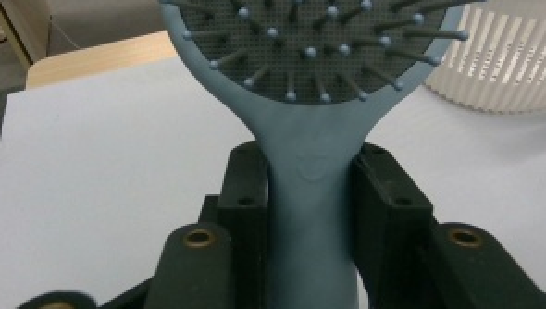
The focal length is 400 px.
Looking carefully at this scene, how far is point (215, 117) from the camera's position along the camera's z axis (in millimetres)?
319

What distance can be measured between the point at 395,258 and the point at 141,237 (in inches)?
7.59

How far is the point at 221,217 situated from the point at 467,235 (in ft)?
0.14

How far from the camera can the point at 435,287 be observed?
69 millimetres

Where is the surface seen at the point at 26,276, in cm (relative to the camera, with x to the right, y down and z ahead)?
(-13.8, 6.9, 22.5)

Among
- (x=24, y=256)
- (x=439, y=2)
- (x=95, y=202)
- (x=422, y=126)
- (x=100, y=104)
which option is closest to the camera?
(x=439, y=2)

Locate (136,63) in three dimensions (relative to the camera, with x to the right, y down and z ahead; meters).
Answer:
(-0.145, -0.096, 0.422)

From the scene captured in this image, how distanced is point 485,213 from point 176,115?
232 millimetres

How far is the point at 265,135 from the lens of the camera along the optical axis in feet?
0.29

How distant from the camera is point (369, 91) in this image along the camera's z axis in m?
0.09

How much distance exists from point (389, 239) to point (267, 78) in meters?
0.04

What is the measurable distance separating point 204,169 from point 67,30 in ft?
6.40

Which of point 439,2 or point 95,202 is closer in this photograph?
point 439,2

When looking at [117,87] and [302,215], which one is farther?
[117,87]

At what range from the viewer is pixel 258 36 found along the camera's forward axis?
0.273ft

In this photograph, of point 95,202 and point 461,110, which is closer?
point 95,202

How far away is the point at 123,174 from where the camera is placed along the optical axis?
0.907 feet

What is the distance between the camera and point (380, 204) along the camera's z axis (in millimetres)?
78

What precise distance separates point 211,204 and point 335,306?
0.04 metres

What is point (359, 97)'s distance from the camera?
0.261 feet

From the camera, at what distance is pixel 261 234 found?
7.7 centimetres

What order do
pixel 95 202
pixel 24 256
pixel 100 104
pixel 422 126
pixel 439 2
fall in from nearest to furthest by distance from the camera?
pixel 439 2 < pixel 24 256 < pixel 95 202 < pixel 422 126 < pixel 100 104

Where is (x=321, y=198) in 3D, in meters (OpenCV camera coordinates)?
(0.011, 0.010, 0.092)
